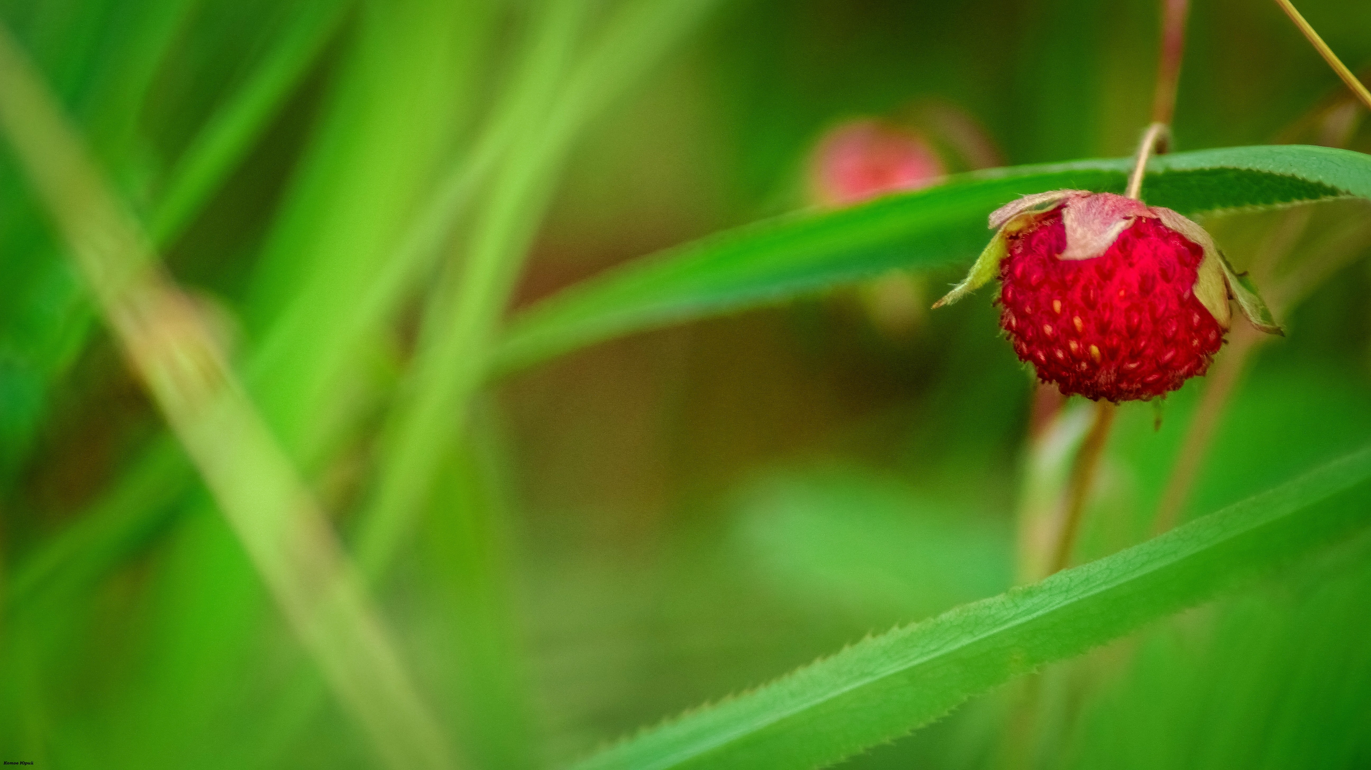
**Question:** What depth does the camera see the green sepal at column 1249, row 299 at?
(1) 68 mm
(2) 258 mm
(3) 504 mm
(4) 132 mm
**Answer:** 1

**Question:** Tell me how far into the scene the dried sepal at column 998, row 243 sits, measured from the camera.
(1) 70 mm
(2) 153 mm
**Answer:** 1

**Question:** Estimate the camera's range to the point at column 1153, row 351.
(1) 108 mm
(2) 67 mm
(3) 173 mm
**Answer:** 2

**Question:** How far is the red wild strawberry from where the picture was taken?
(1) 67 mm
(2) 31 mm
(3) 146 mm
**Answer:** 1

**Question:** At what distance from the camera does the point at column 1072, row 302 appear?
(1) 67 mm
(2) 102 mm
**Answer:** 1

**Question:** What is the Euclidean distance between the dried sepal at column 998, row 243 and the green sepal at column 1249, row 299?
**Answer:** 13 mm.

**Question:** what is distance of the point at column 831, row 265 to the camera
(1) 187 mm
(2) 125 mm
(3) 83 mm
**Answer:** 3

**Question:** What distance separates the point at column 1072, row 302 from the red wild strawberry at column 1109, row 292?
**Answer:** 2 mm.

